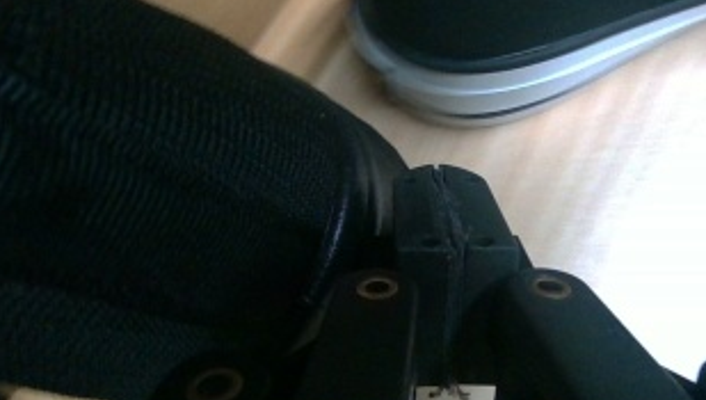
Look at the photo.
Camera-to-point at <563, 28> range? Use a full sentence.
Seen from the camera, the point at <563, 28> lies at a depth of 11.2 cm.

between the point at <528, 305> and the point at <700, 273> which is further from camera
Use a full sentence.
Between the point at <528, 305> and the point at <700, 273>, the object deeper in the scene is the point at <700, 273>.

Estimate depth: the point at <691, 156>. Use a full sentence.
The point at <691, 156> sits 12.8 cm from the camera.

What's the distance from my viewpoint to the point at <426, 138>? Use a full sentence.
Looking through the camera, the point at <426, 138> is about 14.9 cm away.

Tell me the distance between the camera and the point at <702, 30>. Use a full sentence.
The point at <702, 30> has a depth from the camera of 13.6 cm.

What is the depth value of the point at <640, 277>? Use a full sentence.
By my estimate, the point at <640, 277> is 12.4 cm from the camera.

Please estimate how far the point at <563, 28> lies from the point at <700, 273>. Use a full sentence.
Measured in 3D, the distance from the point at <563, 28> to the point at <700, 273> is 7.2 cm.

